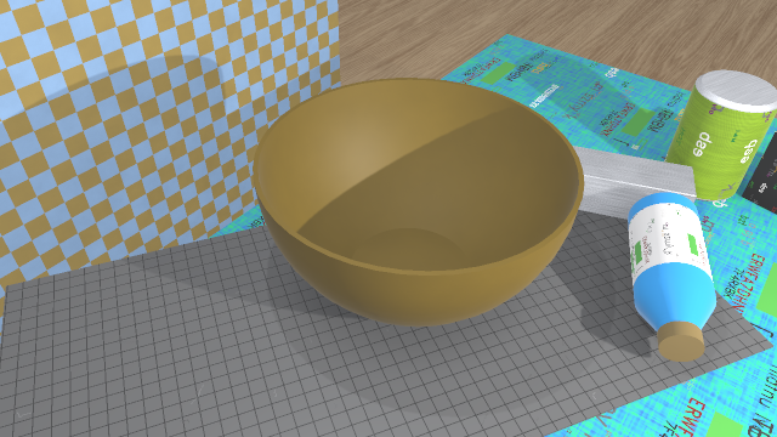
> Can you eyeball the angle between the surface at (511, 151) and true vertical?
18 deg
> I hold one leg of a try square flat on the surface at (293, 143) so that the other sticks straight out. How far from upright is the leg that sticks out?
80 deg
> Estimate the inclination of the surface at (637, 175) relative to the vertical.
90 deg
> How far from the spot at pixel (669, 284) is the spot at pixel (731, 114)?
19.7 cm
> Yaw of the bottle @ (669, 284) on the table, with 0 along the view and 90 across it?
13 deg
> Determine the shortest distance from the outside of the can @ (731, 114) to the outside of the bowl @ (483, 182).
17.7 cm
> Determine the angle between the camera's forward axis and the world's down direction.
49 deg
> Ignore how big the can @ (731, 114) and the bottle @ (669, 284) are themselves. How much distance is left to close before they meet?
7.7 cm
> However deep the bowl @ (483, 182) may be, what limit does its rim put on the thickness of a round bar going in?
23.1 cm
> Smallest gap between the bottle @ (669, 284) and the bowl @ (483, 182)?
7.7 cm
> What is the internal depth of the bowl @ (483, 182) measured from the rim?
11.8 cm
